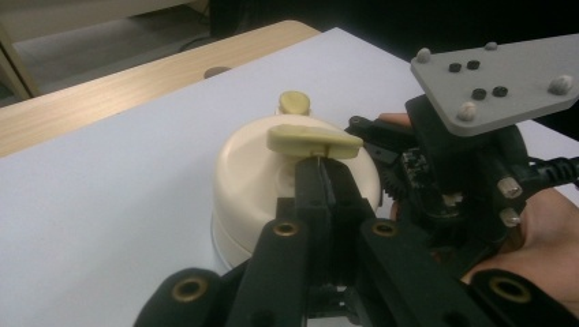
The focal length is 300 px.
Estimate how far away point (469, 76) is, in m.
0.113
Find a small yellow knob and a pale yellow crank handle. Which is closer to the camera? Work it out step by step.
Small yellow knob: pixel (295, 102), depth ~ 17.2 cm
Pale yellow crank handle: pixel (314, 139), depth ~ 9.6 cm
Compare the depths: 9.6 < 17.2
Closer: pale yellow crank handle
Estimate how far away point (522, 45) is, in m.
0.123
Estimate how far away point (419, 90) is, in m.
0.425
